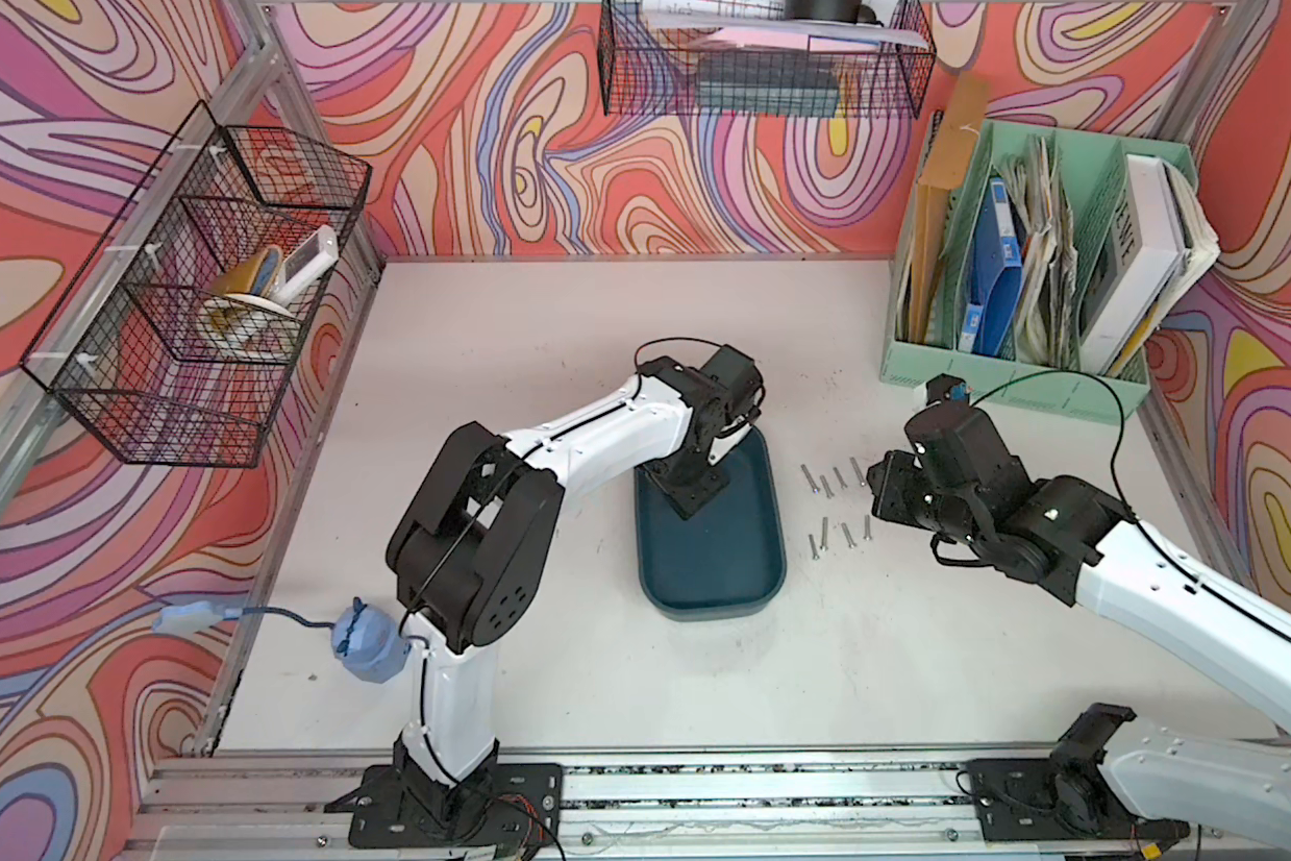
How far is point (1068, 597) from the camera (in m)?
0.551
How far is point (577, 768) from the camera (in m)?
0.781
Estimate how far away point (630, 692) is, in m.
0.827
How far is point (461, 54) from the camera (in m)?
1.000
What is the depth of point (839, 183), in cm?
117.2
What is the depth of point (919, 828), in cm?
74.1
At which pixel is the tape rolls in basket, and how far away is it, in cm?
(263, 281), 76.4 cm
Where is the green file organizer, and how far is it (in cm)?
(991, 297), 95.6 cm
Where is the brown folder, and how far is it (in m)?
(957, 127), 0.894 m
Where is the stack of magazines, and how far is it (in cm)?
(1051, 335), 99.8 cm
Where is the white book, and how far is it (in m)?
(1152, 243), 0.873 m
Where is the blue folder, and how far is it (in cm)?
(1000, 263), 91.9 cm
